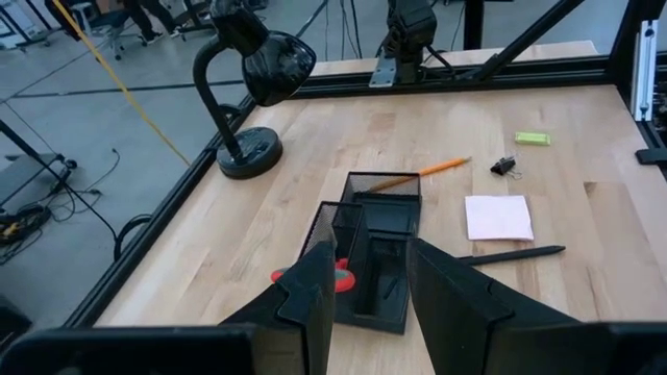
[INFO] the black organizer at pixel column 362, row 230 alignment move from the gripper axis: Right by 1.8 centimetres; down by 11.9 centimetres.
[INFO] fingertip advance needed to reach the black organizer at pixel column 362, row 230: 25.1 centimetres.
